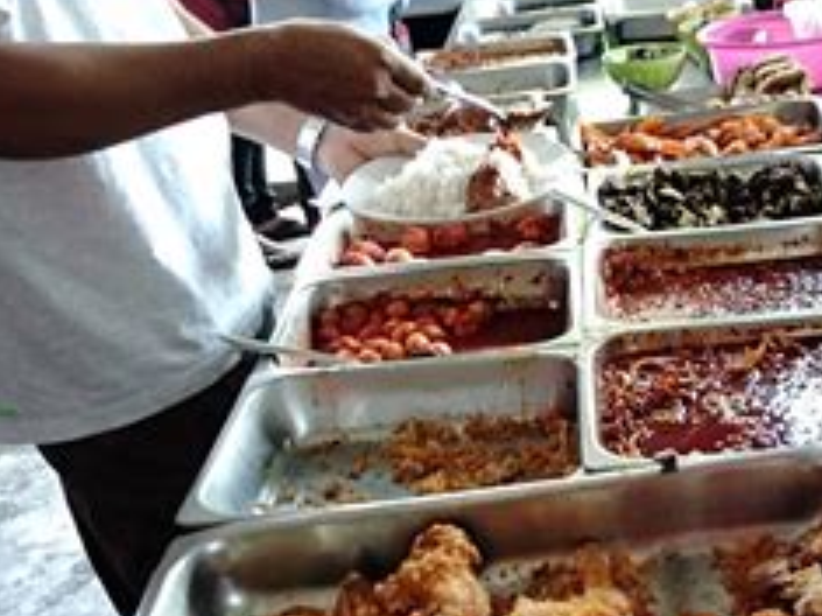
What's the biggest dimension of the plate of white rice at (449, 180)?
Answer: 23.0 cm
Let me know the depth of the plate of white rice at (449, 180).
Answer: 144.1 cm
